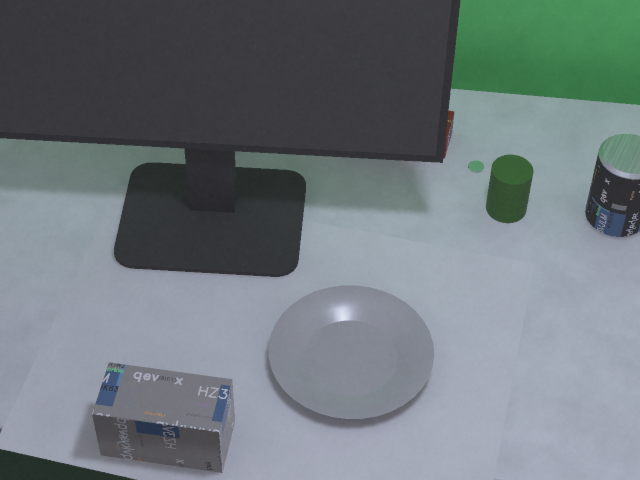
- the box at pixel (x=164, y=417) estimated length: 15 cm
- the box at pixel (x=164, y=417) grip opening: 10 cm
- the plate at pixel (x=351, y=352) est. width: 18 cm
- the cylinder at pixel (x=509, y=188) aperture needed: 5 cm
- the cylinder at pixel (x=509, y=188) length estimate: 8 cm
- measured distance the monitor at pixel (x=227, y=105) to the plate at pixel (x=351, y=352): 31 cm
